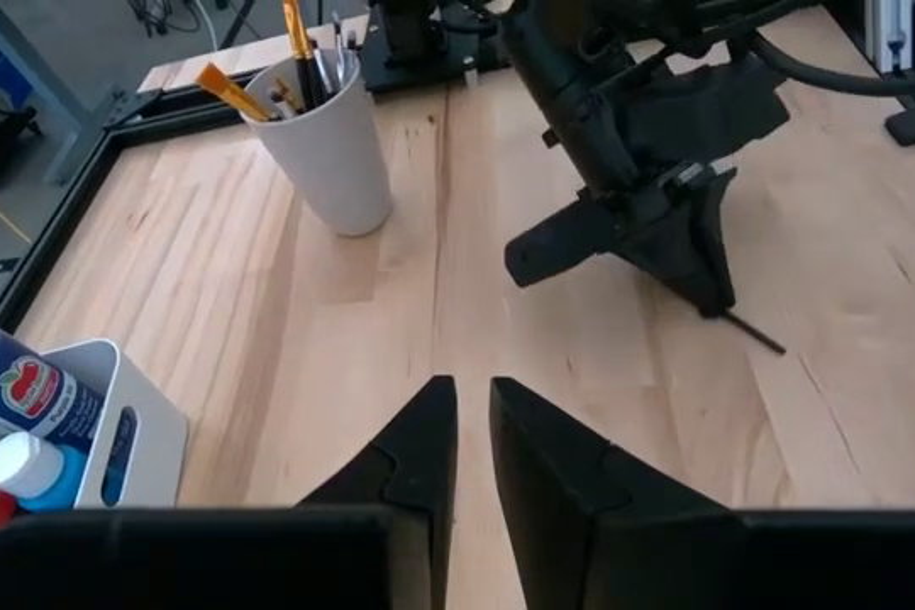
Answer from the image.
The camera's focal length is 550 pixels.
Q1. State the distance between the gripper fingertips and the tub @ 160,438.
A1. About 291 mm.

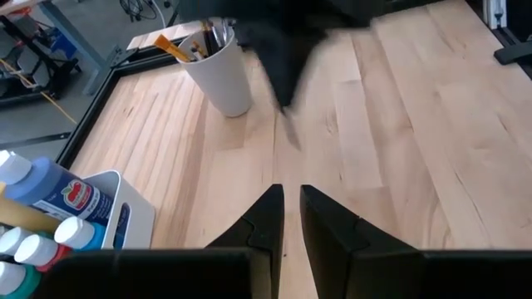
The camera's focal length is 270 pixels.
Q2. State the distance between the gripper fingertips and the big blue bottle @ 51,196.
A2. About 284 mm.

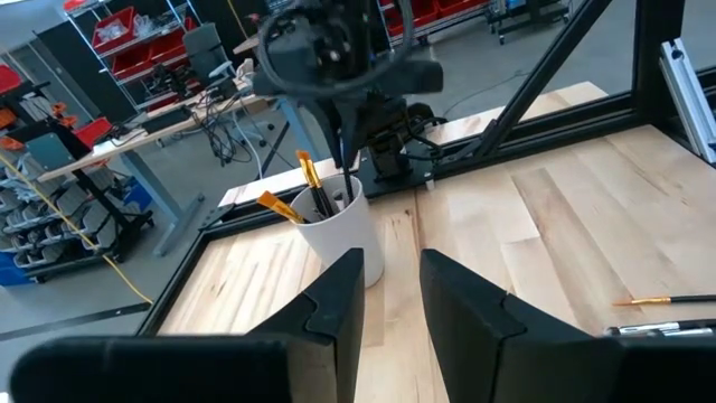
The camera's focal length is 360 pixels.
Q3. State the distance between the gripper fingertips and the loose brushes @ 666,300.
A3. About 320 mm.

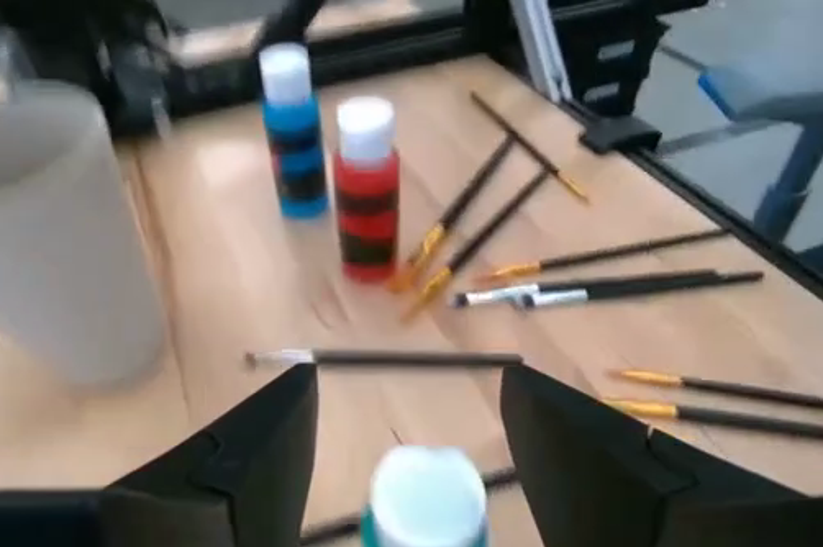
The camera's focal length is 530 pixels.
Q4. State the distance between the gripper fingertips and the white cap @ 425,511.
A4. About 31 mm.

